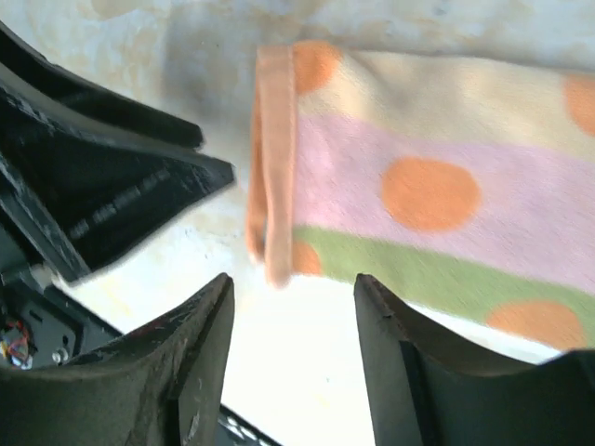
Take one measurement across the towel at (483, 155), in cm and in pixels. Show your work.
Real size ≈ 12.3 cm
Edge pixels: (466, 318), (494, 60)
Size in the image = √((494 − 466)² + (318 − 60)²) = 260 px
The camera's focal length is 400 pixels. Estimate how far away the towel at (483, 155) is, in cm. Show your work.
Depth = focal length × real size / size in the image = 400 × 12.3 / 260 = 18.9 cm
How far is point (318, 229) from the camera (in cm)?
21.7
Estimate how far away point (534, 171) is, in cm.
17.1
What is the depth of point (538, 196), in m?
0.17
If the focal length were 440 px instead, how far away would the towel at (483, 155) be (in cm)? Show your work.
Depth = focal length × real size / size in the image = 440 × 12.3 / 260 = 20.8 cm
